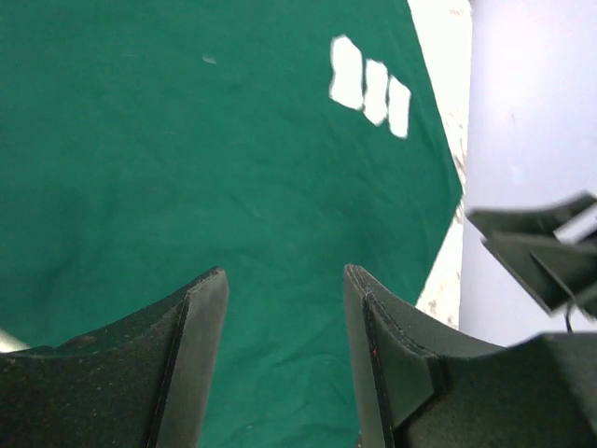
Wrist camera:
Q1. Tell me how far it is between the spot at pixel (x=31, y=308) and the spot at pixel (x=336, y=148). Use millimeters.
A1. 315 mm.

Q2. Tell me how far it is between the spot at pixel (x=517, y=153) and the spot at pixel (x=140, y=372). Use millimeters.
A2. 802 mm.

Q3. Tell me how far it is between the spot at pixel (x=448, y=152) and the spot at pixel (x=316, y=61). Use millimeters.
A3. 370 mm.

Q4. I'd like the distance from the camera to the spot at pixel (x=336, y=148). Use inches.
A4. 16.3 in.

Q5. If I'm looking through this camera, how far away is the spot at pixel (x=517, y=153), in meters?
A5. 0.708 m.

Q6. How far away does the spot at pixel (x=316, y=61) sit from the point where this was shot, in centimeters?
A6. 38.0 cm.

